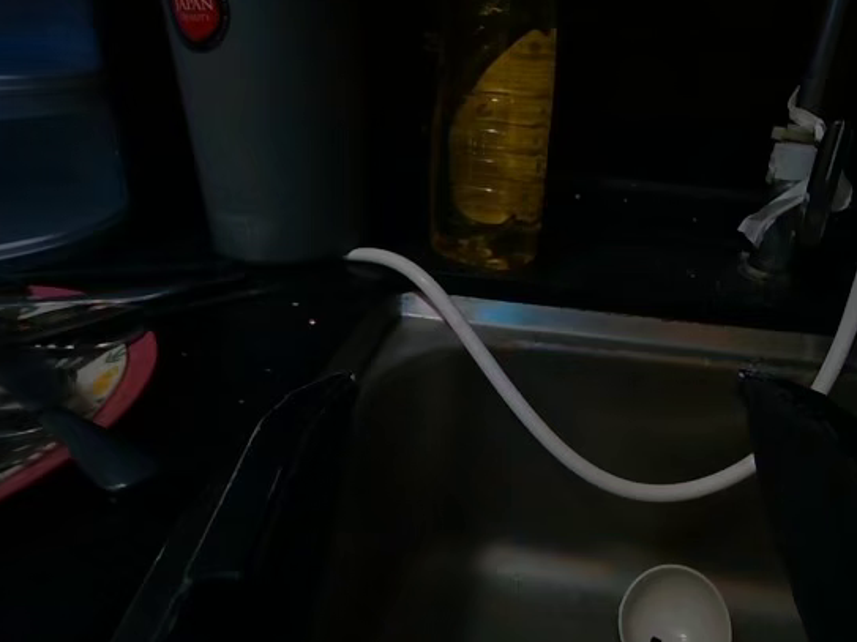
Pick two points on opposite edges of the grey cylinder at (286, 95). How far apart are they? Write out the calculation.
Actual size ≈ 11.0 cm
Endpoints: (182, 95), (362, 95)
Apparent size = 362 − 182 = 180 px
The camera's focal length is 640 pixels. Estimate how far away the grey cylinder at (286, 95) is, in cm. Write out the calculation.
Distance = focal length × actual size ÷ apparent size = 640 × 11.0 ÷ 180 = 39.1 cm
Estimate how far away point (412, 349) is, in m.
0.404
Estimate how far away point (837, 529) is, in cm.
7.9
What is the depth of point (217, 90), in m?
0.382
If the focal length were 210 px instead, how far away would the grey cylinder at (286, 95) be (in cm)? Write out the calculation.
Distance = focal length × actual size ÷ apparent size = 210 × 11.0 ÷ 180 = 12.8 cm
